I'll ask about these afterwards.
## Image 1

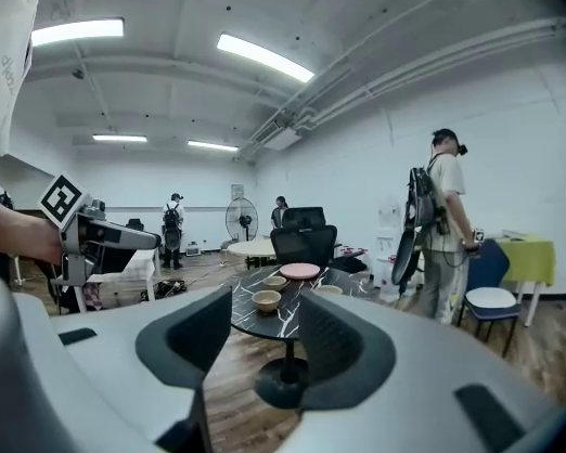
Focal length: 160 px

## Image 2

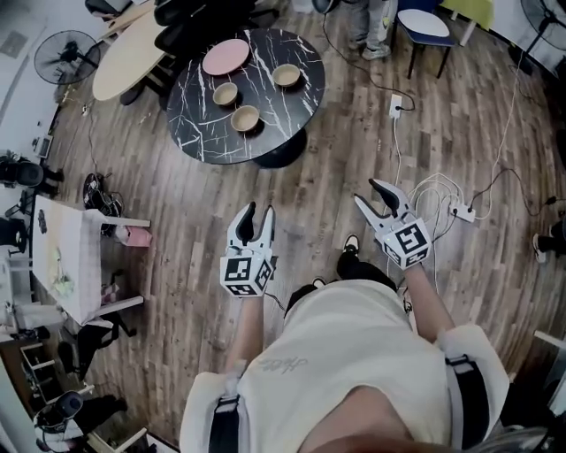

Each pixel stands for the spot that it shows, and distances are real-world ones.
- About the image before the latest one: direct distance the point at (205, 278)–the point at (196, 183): 3.1 meters
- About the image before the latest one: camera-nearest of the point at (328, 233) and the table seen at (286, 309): The table seen at (286, 309)
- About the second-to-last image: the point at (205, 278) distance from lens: 2.7 meters
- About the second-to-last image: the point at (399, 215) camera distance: 2.1 meters
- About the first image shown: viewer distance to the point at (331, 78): 2.0 meters
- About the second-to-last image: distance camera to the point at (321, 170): 3.2 meters
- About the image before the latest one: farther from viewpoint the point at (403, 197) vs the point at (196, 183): The point at (196, 183)
